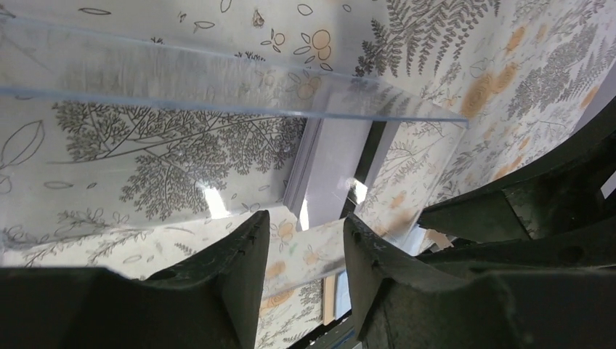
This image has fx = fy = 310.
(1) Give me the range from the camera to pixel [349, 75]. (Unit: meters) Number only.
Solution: 0.184
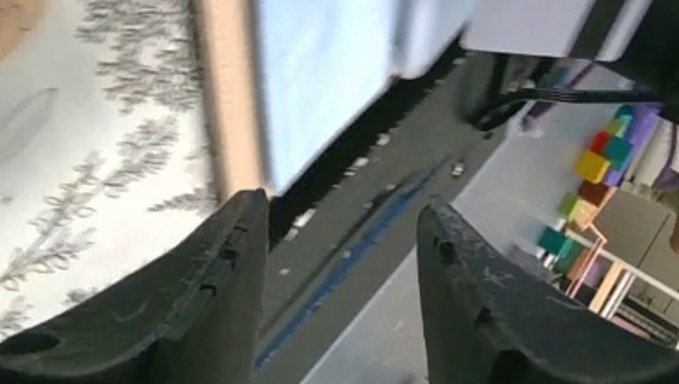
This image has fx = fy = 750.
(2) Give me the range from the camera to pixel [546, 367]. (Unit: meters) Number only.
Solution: 0.063
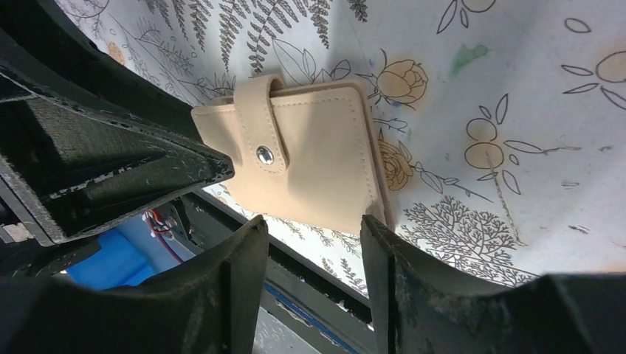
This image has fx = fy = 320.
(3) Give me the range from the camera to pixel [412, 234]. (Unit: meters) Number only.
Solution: 0.156
